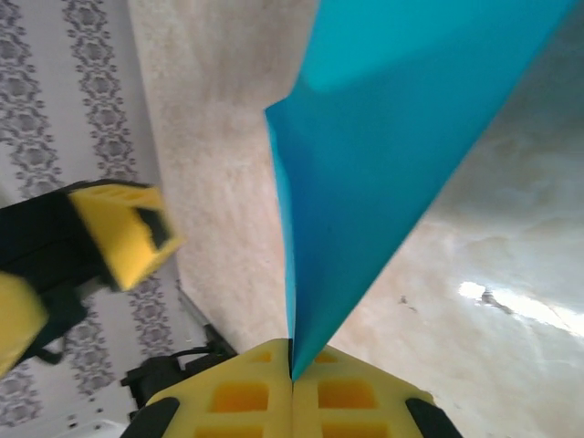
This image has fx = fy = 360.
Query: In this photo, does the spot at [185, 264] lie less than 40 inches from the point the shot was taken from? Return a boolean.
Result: True
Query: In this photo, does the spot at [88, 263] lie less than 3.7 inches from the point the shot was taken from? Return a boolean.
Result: False
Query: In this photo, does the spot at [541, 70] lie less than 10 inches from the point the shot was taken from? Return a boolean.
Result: True
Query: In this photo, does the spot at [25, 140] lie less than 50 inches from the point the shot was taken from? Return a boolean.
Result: True
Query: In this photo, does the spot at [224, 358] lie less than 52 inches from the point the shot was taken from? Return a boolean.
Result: True
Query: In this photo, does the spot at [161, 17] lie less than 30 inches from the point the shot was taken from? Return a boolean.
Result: True
